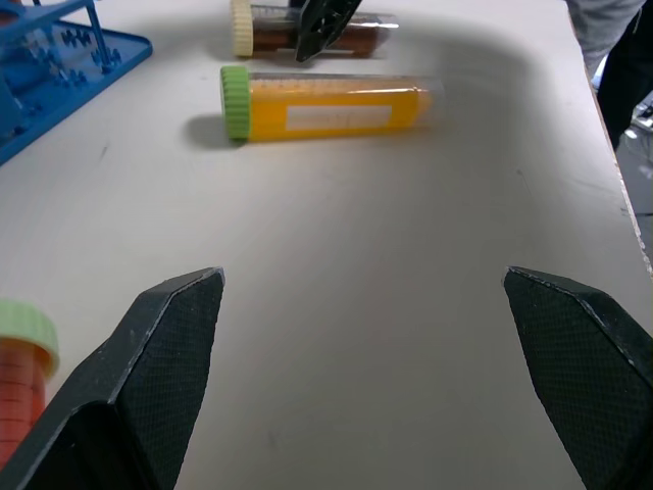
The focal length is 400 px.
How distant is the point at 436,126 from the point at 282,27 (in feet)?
0.400

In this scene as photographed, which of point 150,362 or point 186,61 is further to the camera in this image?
point 186,61

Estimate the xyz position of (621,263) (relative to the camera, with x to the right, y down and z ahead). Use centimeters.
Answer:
(12.5, 0.8, 16.8)

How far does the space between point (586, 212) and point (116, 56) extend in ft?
0.910

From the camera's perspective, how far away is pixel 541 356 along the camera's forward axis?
84mm

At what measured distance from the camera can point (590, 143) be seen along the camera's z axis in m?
0.236

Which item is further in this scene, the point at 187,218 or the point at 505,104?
the point at 505,104

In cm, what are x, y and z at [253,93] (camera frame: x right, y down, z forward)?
(-3.4, -7.2, 19.1)

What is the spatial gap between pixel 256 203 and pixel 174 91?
0.113 meters

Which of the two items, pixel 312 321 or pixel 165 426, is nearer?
pixel 165 426

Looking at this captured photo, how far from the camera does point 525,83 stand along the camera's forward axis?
0.289 meters

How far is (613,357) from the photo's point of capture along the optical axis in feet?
0.209

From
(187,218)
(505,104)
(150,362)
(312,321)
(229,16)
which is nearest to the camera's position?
(150,362)

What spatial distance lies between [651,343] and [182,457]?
0.082 meters

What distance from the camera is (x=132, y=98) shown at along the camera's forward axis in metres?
0.227

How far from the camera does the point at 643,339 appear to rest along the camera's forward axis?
2.54 inches

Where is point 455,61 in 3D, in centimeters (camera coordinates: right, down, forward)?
(9.9, -13.9, 30.3)

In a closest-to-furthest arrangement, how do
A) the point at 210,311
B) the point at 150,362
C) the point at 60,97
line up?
the point at 150,362 < the point at 210,311 < the point at 60,97

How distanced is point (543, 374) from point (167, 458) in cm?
7.4

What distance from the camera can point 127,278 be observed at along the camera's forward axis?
14.0cm

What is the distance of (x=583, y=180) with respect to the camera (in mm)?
209

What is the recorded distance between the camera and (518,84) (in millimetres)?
287

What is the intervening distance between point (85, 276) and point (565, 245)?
0.190m
